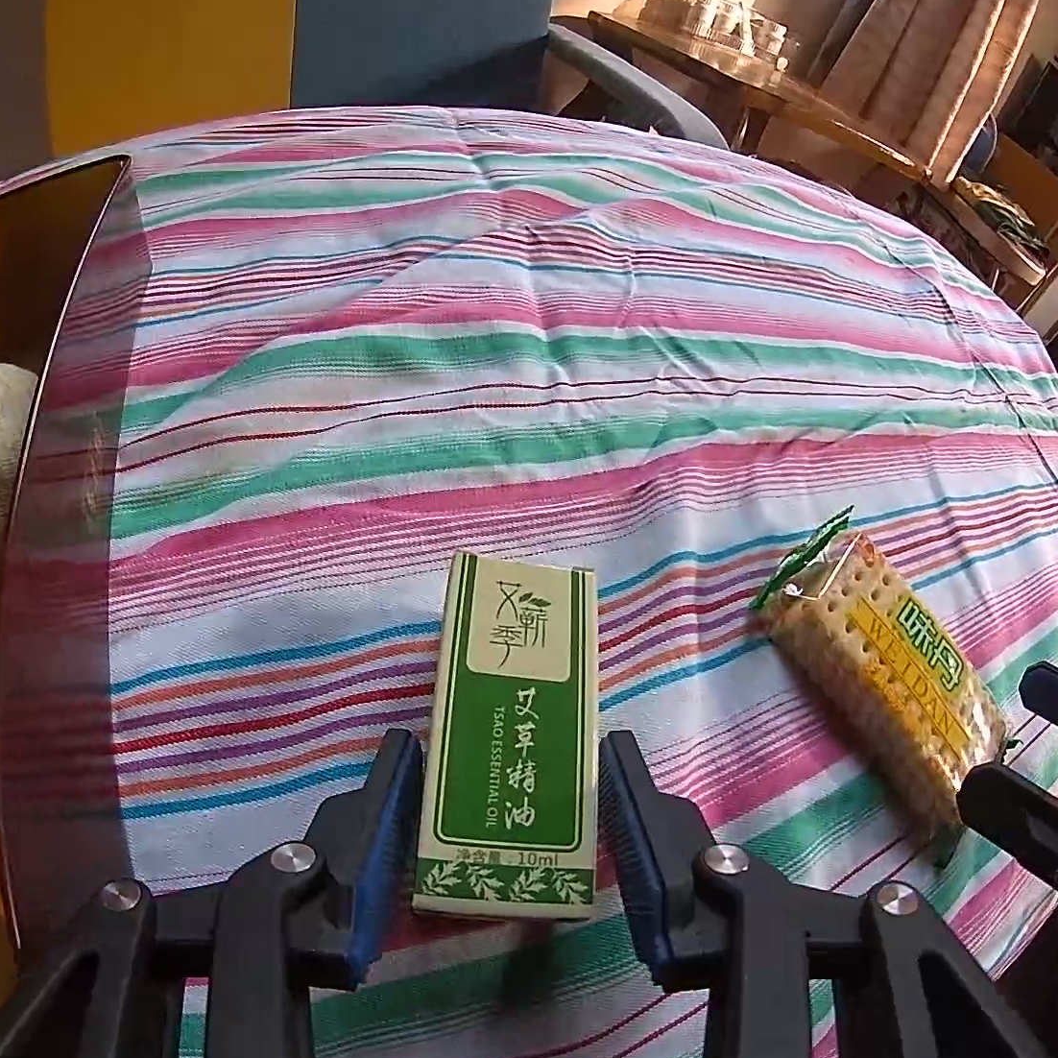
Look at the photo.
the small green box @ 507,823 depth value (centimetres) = 10
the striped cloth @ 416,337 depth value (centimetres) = 19
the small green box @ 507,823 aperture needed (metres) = 0.03
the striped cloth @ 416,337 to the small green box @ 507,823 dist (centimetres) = 16
